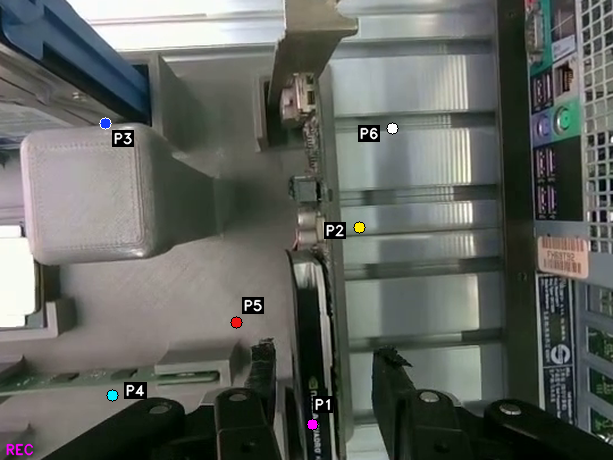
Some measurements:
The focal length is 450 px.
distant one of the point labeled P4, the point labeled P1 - The point labeled P4
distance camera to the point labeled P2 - 24.2 cm
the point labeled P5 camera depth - 23.4 cm
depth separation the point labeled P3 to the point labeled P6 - 5.7 cm
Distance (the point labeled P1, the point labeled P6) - 15.3 cm
